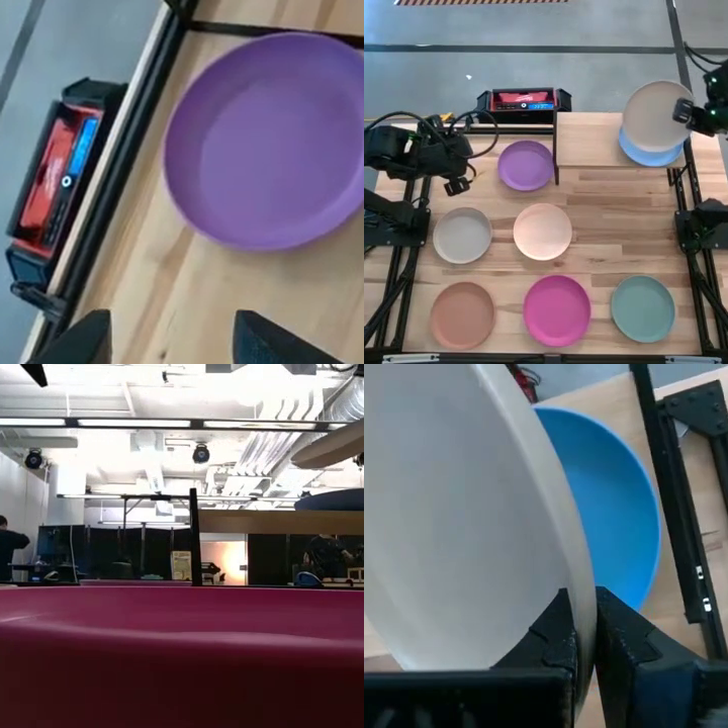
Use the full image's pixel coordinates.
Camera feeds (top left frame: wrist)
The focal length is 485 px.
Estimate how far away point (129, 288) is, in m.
0.490
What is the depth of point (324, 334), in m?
0.391
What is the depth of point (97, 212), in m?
0.508
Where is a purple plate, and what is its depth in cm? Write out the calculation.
Position in the image: (281, 137)
Endpoints: (278, 33), (278, 249)
Apparent size = 249 − 33 = 216 px
Actual size ≈ 19.4 cm
Distance = focal length × actual size / apparent size = 485 × 19.4 / 216 = 43.6 cm
